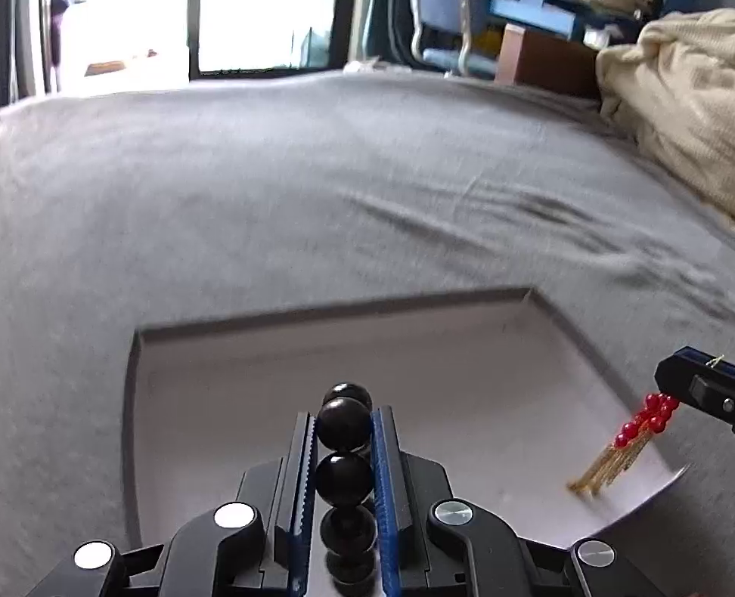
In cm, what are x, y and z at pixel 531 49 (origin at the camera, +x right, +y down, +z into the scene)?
(43.6, -65.3, 104.2)

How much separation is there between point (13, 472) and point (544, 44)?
1329 millimetres

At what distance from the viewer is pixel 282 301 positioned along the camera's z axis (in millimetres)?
347

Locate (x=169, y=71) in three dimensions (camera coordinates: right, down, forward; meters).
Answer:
(-1.174, -1.384, 2.390)

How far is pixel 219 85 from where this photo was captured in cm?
83.1

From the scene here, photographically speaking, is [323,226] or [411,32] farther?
[411,32]

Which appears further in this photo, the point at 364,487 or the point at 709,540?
the point at 709,540

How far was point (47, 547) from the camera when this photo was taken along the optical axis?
0.162 metres

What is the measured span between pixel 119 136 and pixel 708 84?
116.4cm

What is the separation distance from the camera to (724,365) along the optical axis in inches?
6.95

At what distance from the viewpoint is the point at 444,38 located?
1498mm

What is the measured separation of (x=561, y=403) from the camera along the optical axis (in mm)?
300

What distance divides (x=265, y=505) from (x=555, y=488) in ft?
0.724

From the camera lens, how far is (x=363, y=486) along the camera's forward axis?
10.7 cm

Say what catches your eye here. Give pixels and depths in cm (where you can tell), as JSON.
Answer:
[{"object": "white tray", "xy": [225, 363], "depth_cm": 28.1}, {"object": "grey bed", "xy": [270, 206], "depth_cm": 46.1}, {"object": "bracelet", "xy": [344, 478]}]

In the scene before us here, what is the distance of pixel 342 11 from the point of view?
7.095ft

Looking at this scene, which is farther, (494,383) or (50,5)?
(50,5)

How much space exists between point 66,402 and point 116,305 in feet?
0.313
